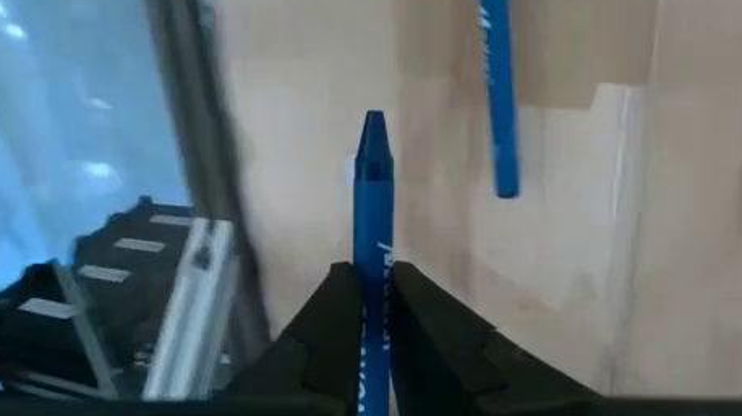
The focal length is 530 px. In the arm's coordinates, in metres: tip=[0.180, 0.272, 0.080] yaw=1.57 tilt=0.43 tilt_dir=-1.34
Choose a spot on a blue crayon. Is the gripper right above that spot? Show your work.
Blue crayon: at (375, 209)
Going straight down, the gripper lands at: (461, 144)
Gap right in the image: about 0.001 m
Gap up in the image: about 0.019 m (as if seen from straight overhead; perspective puts the point's pixel below the landing spot)
Image right, in the arm's axes = (cos(yaw), sin(yaw)) = (cos(1.57), sin(1.57)) = (0.001, 1.000)
Image up, in the arm's axes = (-sin(yaw), cos(yaw)) = (-1.000, 0.001)
Move = gap right * image right + gap up * image up = 0.001 * (0.001, 1.000) + 0.019 * (-1.000, 0.001) = (-0.019, 0.001) m
Target = tip + move = (0.180, 0.272) + (-0.019, 0.001) = (0.161, 0.273) m
Distance to move = sqrt((-0.019)^2 + 0.001^2) = 0.019 m
Lined up (within 0.02 m)? 0.019 < 0.02, so yes
